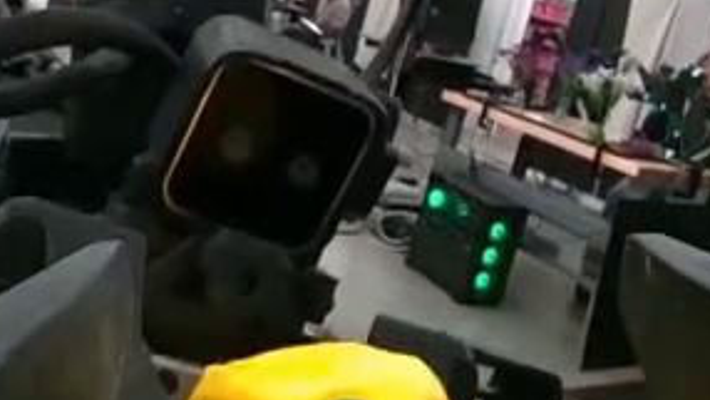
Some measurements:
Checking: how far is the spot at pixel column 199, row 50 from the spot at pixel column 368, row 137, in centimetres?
About 5.0 cm
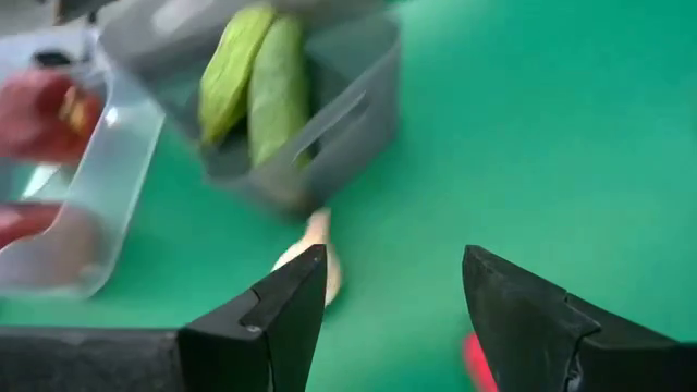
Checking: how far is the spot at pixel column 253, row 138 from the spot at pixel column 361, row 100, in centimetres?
About 8.1 cm
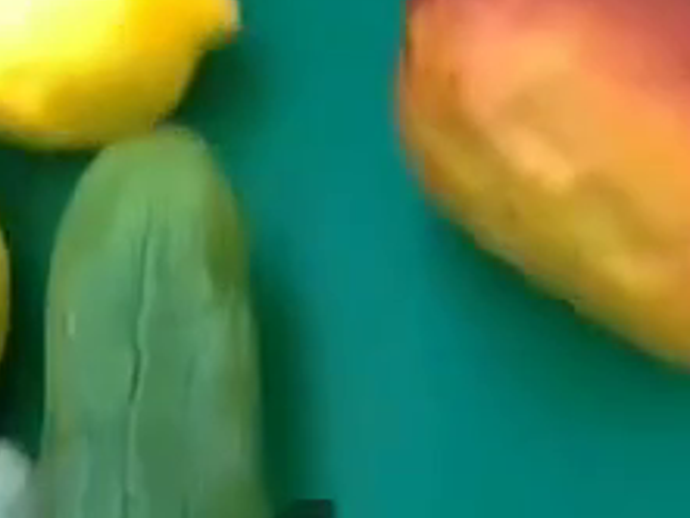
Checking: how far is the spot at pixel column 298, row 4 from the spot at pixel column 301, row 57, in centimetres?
About 1.4 cm
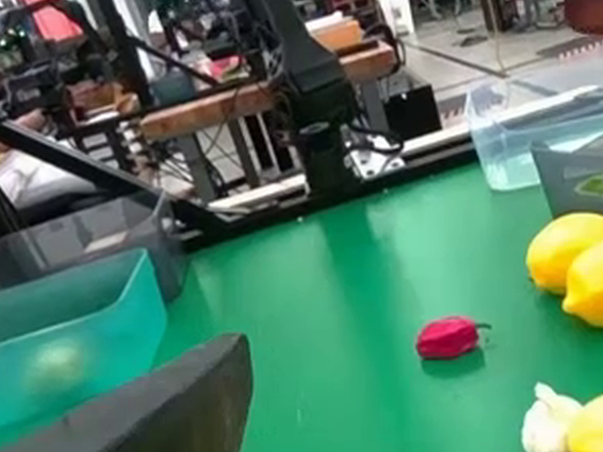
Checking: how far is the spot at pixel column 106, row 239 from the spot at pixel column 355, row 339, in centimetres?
About 41.5 cm
